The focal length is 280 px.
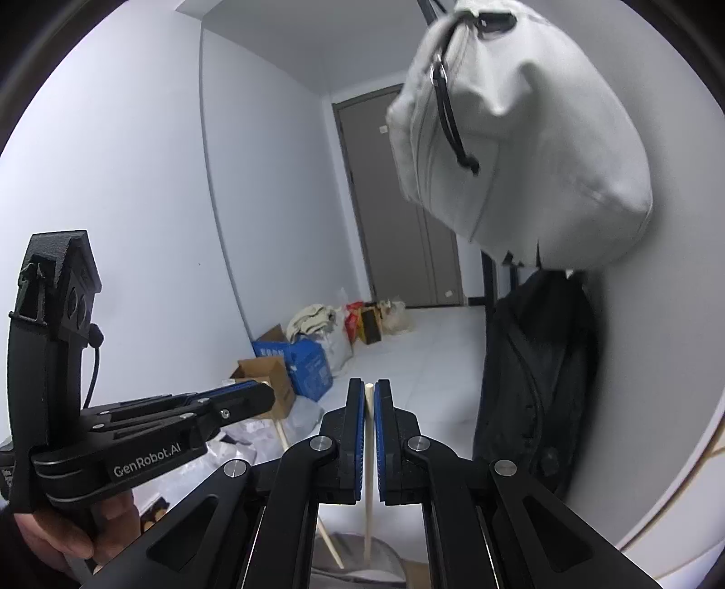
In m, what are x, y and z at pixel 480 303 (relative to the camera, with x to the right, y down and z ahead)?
(0.952, -0.102, 2.270)

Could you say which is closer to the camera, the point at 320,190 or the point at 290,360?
the point at 290,360

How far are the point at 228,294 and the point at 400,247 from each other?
61.92 inches

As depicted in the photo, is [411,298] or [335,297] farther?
[411,298]

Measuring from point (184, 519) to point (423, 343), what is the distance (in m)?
1.826

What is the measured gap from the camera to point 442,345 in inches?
69.01

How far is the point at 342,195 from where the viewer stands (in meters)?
2.313

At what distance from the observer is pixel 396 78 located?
175.6 centimetres

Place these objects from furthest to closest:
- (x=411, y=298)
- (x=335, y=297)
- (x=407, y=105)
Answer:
(x=411, y=298) → (x=335, y=297) → (x=407, y=105)

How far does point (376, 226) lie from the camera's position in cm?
238.5

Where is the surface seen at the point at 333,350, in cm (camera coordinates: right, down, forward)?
(-20.6, 20.1, 157.7)

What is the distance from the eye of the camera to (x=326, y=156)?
2.104 meters

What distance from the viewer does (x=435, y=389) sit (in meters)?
1.331

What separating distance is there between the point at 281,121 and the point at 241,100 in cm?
40.8

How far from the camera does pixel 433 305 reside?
2470mm

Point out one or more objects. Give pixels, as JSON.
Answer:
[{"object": "dish", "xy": [390, 560]}]

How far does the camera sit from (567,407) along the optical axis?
9.60 inches

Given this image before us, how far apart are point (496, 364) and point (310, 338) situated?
4.084 feet
